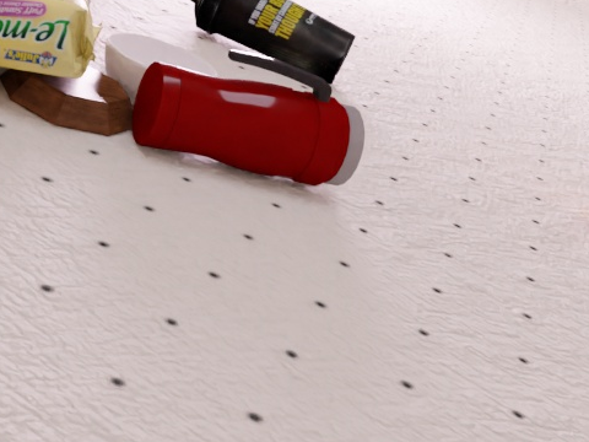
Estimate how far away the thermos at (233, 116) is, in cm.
101.9
